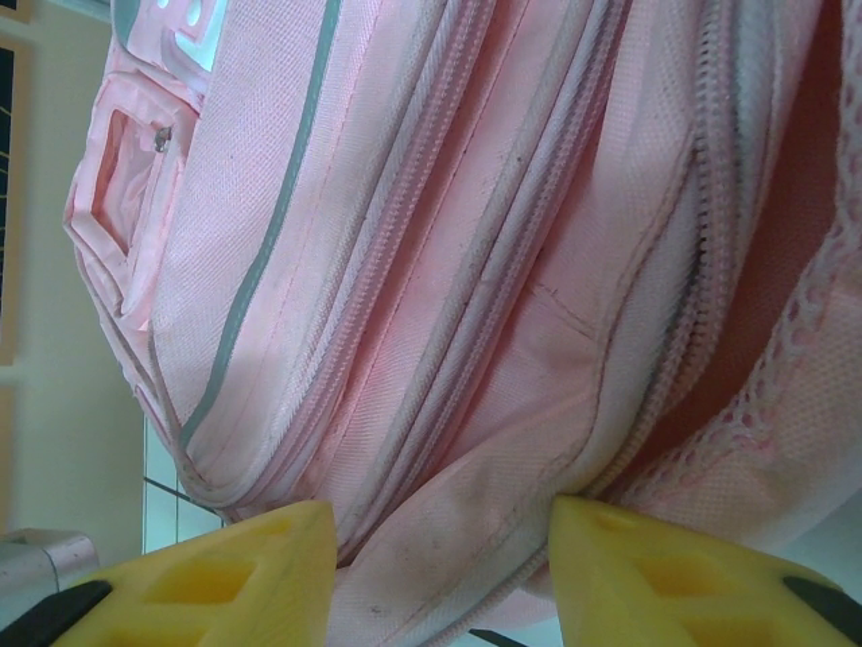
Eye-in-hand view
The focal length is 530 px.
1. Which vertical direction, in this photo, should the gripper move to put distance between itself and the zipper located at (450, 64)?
Down
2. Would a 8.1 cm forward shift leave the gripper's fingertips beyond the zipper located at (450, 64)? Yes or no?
Yes
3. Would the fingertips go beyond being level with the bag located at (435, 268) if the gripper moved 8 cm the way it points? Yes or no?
Yes
